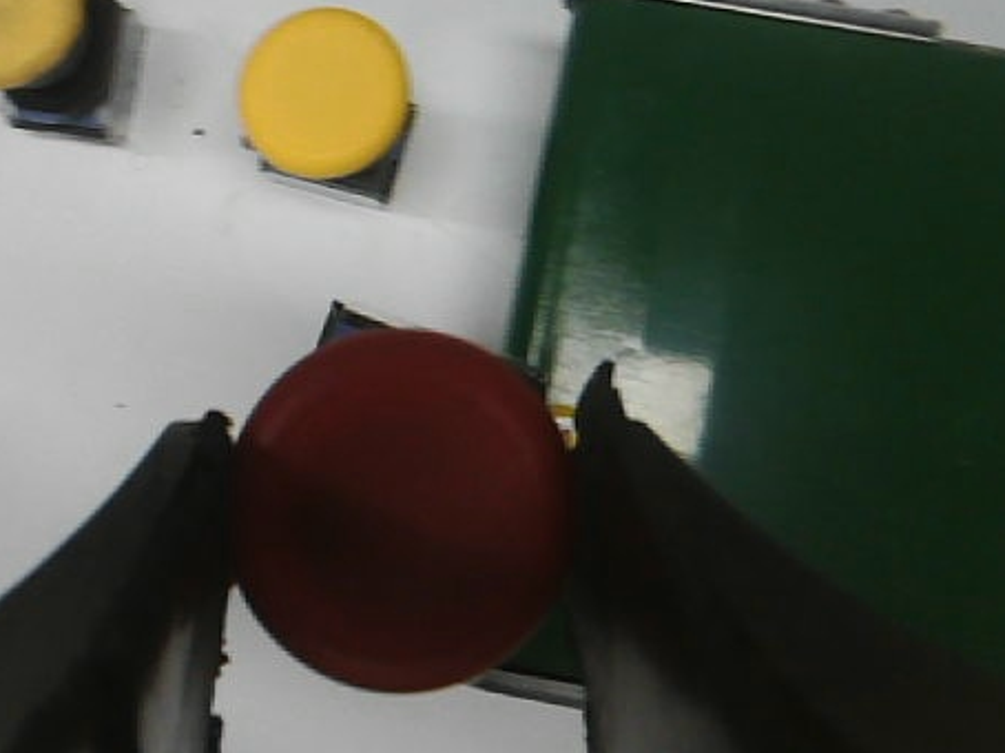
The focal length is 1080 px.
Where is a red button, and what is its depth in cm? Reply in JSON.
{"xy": [403, 483], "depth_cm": 11.6}
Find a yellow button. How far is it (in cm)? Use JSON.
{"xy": [1, 5], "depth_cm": 24.1}
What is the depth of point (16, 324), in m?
0.308
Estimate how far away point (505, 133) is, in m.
0.311
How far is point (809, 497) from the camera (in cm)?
23.7
